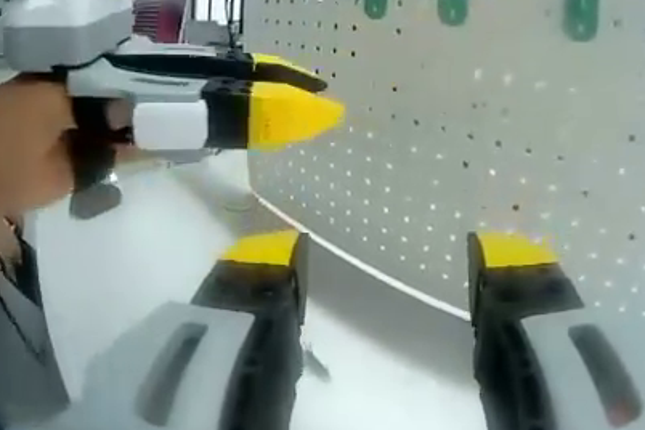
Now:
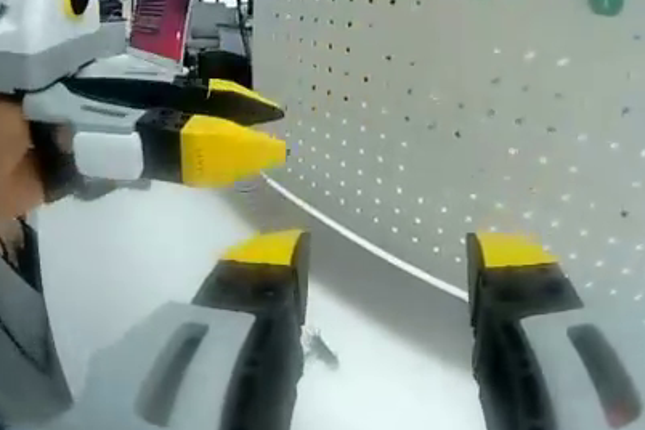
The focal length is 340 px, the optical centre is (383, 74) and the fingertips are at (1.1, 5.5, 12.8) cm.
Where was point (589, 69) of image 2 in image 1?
[567, 92]
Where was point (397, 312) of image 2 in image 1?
[387, 327]
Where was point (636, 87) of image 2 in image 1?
[613, 108]
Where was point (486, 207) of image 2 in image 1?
[470, 226]
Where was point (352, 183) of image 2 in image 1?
[341, 204]
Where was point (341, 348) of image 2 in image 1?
[333, 363]
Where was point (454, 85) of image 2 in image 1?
[436, 110]
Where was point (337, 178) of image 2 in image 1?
[327, 199]
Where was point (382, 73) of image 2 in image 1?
[367, 98]
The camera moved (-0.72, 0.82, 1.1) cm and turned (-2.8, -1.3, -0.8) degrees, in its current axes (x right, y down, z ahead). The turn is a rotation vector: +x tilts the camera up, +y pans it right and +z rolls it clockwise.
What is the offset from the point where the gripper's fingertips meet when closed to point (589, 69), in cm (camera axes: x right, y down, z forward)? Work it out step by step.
In image 1: (567, 92)
Lens distortion: too large to triangulate
Depth by eye ≈ 20.5 cm
Right of the camera ≈ 14.3 cm
Down from the camera ≈ -0.4 cm
Offset = (right, down, depth) - fingertips = (14.3, -0.4, 20.5) - (1.1, 5.5, 12.8) = (13.2, -5.9, 7.7) cm
Between the fingers? no
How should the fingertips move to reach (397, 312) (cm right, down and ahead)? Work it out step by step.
In image 1: (387, 327)
Lens distortion: too large to triangulate
Depth by eye ≈ 27.3 cm
Right of the camera ≈ 1.3 cm
Down from the camera ≈ 23.1 cm
Offset = (right, down, depth) - fingertips = (1.3, 23.1, 27.3) - (1.1, 5.5, 12.8) = (0.2, 17.6, 14.5) cm
Between the fingers? no
